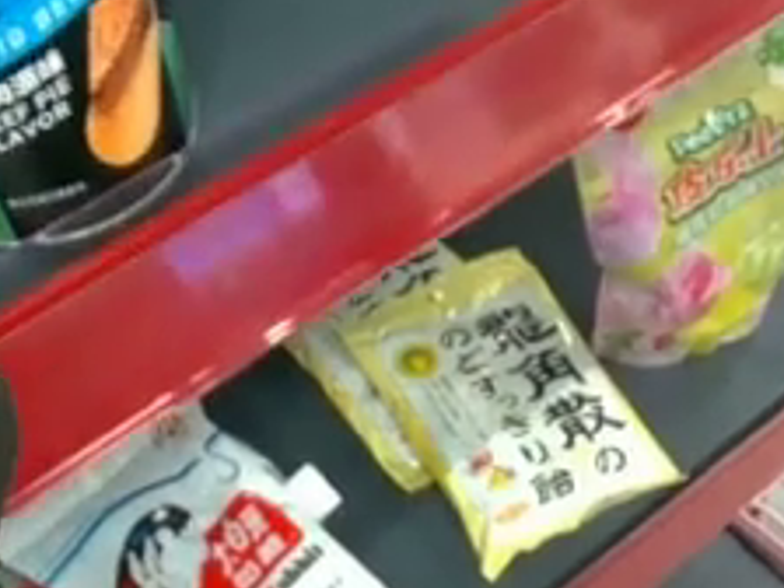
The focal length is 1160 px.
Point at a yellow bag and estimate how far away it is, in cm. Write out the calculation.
Position in the image: (516, 418)
Edges: (421, 457), (590, 357)
Apparent size = √((590 - 421)² + (457 - 357)²) = 196 px
True size ≈ 12.4 cm
Distance from the camera = focal length · true size / apparent size = 1160 · 12.4 / 196 = 73.4 cm
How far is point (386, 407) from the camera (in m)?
0.702
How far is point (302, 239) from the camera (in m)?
0.265
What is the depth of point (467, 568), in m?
0.662
